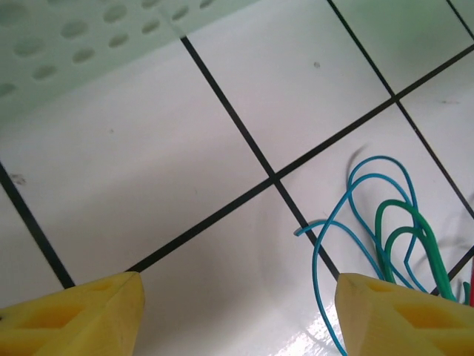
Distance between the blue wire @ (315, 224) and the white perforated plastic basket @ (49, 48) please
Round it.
5 inches
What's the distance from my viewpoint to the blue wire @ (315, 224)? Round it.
6 inches
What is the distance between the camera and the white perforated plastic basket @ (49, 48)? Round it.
4 inches
